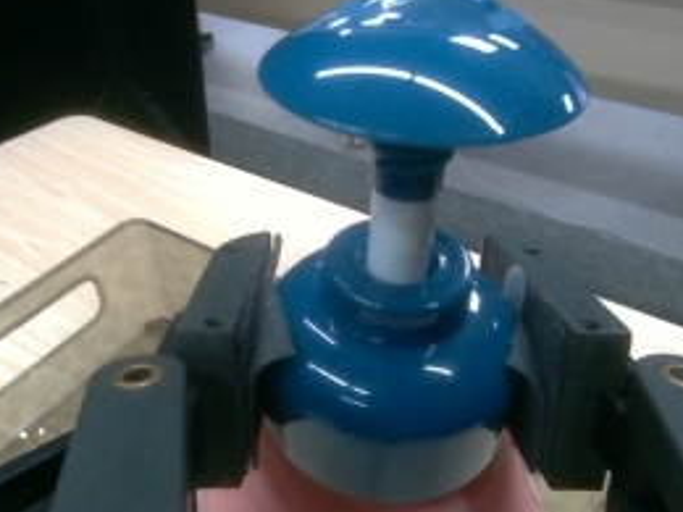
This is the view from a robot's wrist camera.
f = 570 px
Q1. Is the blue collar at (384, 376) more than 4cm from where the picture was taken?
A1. yes

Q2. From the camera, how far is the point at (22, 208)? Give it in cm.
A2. 44.5cm

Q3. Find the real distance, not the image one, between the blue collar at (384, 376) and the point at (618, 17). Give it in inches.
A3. 58.2in

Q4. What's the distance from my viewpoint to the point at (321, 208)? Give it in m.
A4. 0.450m

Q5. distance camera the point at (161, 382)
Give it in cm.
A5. 6.6cm

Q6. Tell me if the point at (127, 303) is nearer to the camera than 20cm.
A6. no

